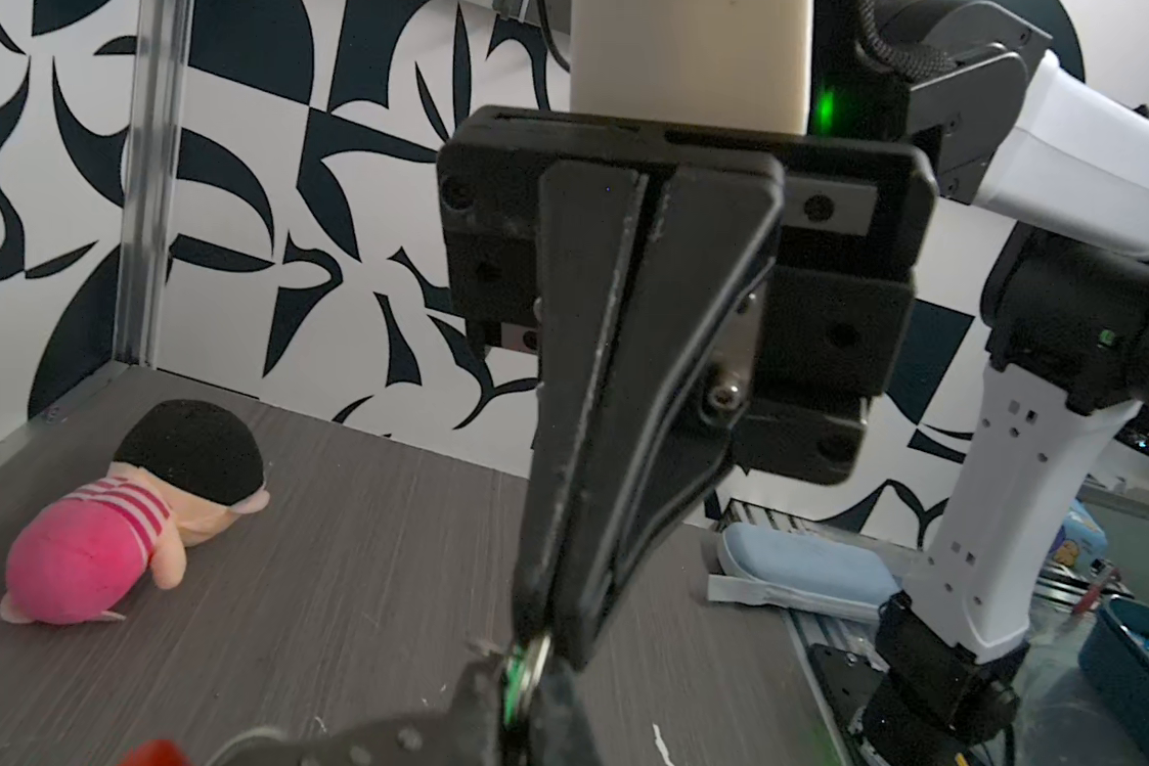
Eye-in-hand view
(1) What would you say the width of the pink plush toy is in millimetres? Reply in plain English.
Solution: roughly 91 mm
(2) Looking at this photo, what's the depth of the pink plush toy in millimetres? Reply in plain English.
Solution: It's about 508 mm away.
